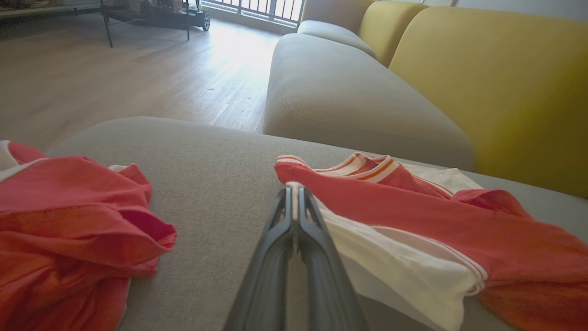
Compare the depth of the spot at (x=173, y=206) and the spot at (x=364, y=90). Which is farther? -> My answer is the spot at (x=364, y=90).
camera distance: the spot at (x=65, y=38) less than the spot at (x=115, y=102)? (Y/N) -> N.
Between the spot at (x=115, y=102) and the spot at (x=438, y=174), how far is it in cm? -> My estimate is 117 cm.
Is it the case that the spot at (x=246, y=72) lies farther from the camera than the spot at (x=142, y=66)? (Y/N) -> Y.
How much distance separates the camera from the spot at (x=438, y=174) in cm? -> It's about 33 cm away.
